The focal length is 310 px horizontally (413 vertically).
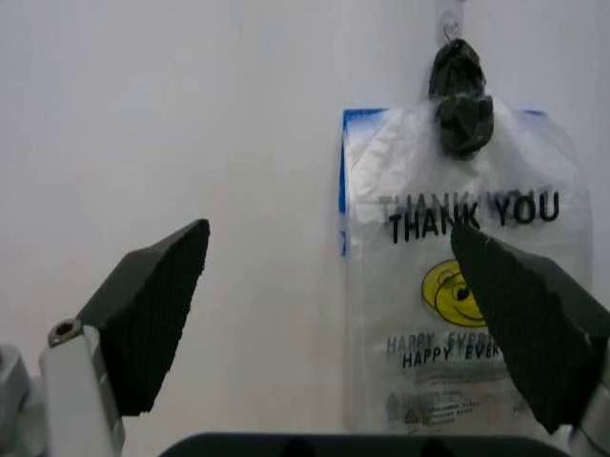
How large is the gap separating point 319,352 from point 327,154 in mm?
219

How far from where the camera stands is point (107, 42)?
379 millimetres

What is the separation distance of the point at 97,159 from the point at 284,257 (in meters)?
0.260

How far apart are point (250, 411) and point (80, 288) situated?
268 mm

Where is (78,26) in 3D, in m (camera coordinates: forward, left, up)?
(0.372, 0.270, 0.185)

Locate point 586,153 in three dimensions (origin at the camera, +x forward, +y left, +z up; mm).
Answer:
(481, -444, 90)

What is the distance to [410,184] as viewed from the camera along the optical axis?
1.354ft

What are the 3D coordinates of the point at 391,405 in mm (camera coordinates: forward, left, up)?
(417, -120, -177)

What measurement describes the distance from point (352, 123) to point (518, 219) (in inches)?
9.92

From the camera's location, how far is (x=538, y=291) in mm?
83

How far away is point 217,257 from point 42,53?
0.278 m

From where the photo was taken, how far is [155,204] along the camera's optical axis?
0.411 metres

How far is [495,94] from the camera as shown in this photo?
0.449 m

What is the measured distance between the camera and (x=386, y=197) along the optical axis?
15.98 inches

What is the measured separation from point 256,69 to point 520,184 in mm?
376

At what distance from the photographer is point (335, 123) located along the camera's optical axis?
42.6 cm

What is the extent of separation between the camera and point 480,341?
423mm

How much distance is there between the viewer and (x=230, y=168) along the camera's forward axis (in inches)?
16.43
